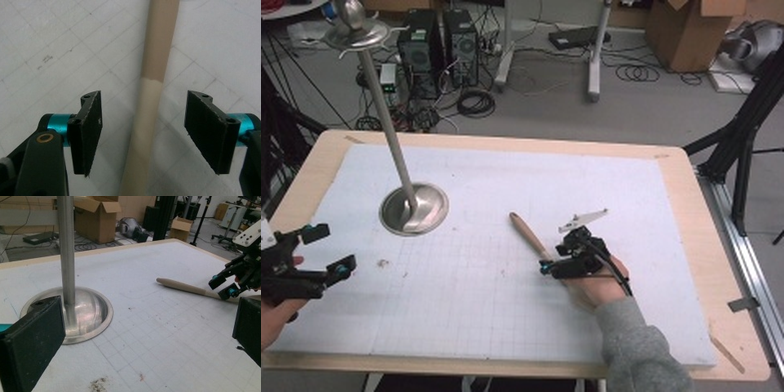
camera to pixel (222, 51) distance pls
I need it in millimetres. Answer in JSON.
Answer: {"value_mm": 129}
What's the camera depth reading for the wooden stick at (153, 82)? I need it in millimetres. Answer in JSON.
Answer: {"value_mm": 123}
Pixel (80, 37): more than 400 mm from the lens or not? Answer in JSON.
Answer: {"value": false}
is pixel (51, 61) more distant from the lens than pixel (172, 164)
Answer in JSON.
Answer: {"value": true}
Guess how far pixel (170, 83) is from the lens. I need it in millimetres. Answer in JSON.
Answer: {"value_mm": 125}
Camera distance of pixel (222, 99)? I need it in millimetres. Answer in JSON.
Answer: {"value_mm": 116}
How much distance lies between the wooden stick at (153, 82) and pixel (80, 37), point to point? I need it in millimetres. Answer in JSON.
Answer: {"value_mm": 75}
